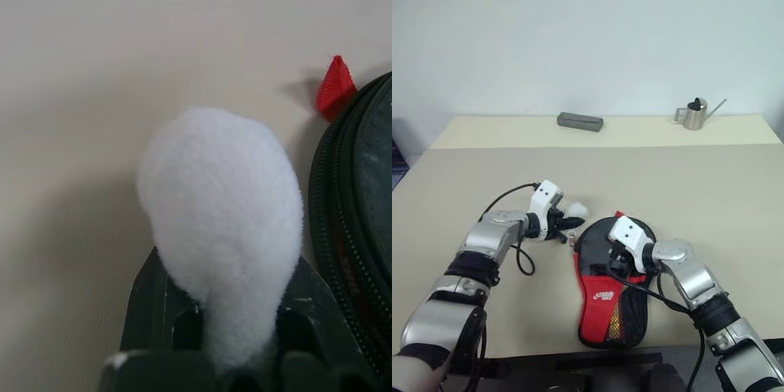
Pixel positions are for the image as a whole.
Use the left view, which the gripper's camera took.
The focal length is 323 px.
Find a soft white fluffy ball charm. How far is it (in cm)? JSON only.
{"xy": [218, 237], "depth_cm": 5.6}
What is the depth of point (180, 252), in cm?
6.1
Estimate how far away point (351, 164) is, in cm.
10.9
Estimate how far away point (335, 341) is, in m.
0.054
